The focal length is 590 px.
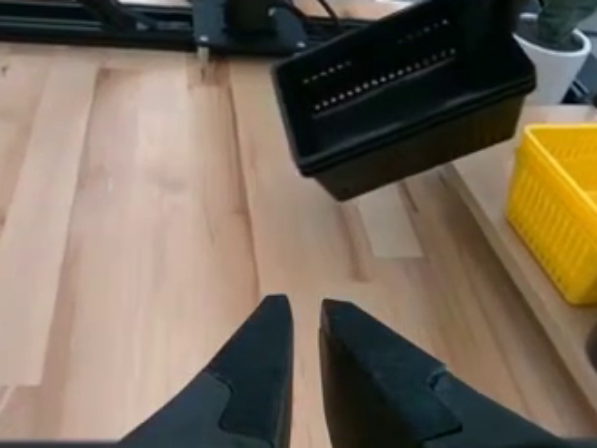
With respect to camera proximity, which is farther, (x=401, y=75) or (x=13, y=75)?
(x=13, y=75)

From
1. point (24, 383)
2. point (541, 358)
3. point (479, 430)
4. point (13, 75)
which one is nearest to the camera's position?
point (479, 430)

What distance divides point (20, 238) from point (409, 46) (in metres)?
0.304

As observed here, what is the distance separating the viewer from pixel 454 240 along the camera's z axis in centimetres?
49.8

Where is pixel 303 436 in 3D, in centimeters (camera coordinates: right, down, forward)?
(0.2, 12.4, 34.7)

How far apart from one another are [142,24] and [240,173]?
0.831 feet

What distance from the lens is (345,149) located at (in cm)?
38.0

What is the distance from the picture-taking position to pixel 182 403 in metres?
0.066

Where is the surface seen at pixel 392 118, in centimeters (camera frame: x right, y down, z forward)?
(6.0, -6.8, 38.6)

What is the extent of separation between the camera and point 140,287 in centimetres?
40.2

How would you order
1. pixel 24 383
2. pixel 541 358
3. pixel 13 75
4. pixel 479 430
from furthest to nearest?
pixel 13 75 → pixel 541 358 → pixel 24 383 → pixel 479 430

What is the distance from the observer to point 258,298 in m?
0.415

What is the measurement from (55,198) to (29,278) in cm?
8.4

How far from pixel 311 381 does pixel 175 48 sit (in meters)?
0.426

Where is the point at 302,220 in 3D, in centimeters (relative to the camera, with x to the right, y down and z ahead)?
(0.2, -0.3, 48.1)

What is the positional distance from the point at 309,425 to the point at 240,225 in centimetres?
17.1

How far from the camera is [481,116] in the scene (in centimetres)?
37.9

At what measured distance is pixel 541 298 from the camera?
40.4 cm

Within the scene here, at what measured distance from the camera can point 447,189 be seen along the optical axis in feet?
1.790

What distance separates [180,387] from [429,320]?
18.3 centimetres

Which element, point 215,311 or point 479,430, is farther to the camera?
point 215,311

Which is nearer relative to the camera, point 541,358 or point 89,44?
point 541,358

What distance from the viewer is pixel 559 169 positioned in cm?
38.6
